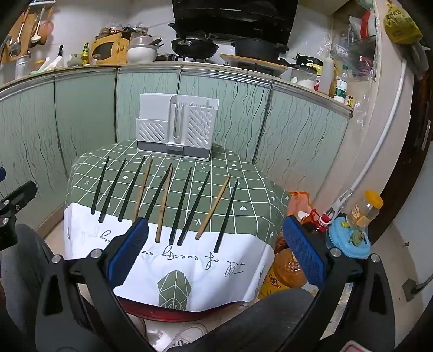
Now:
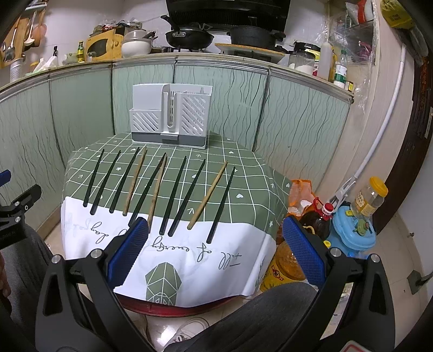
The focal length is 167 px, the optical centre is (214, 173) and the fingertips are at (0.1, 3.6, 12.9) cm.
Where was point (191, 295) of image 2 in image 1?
[200, 301]
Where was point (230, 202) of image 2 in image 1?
[234, 214]
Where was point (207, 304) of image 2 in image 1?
[212, 309]
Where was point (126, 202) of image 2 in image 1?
[135, 211]
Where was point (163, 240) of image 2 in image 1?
[173, 249]
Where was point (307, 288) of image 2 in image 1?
[304, 294]
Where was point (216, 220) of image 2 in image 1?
[222, 231]
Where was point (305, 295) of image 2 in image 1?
[302, 300]
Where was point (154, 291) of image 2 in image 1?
[167, 297]
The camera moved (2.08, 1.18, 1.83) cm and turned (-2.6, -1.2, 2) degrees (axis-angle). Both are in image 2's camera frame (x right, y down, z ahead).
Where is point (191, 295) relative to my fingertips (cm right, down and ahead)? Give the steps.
Same point in image 1: (200, 301)
Lens distortion: too large to triangulate
Depth ≈ 17.8 cm
Right of the camera ≈ -3.1 cm
Down from the camera ≈ 16.5 cm
From the fingertips = (right, down, depth) - fingertips = (-3.1, 16.5, 17.8) - (0.1, 3.6, 12.9) = (-3.2, 12.9, 4.9) cm
Between the fingers? no
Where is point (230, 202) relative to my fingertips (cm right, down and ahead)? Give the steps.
Same point in image 1: (234, 214)
Lens distortion: small
With the camera's turn undone = (234, 214) rotated by (2.6, 1.2, -2) degrees = (239, 205)
Shift in x = 239 - 230 = 9 px, too small to triangulate
Depth ≈ 33.0 cm
Right of the camera = (x - centre x) × depth / focal length = (230 - 214) × 33.0 / 167 = 3.2 cm
Down from the camera = (y - centre y) × depth / focal length = (202 - 173) × 33.0 / 167 = 5.7 cm
From the fingertips = (right, down, depth) - fingertips = (3.2, 5.7, 33.0) - (0.1, 3.6, 12.9) = (3.1, 2.1, 20.1) cm
Between the fingers? no
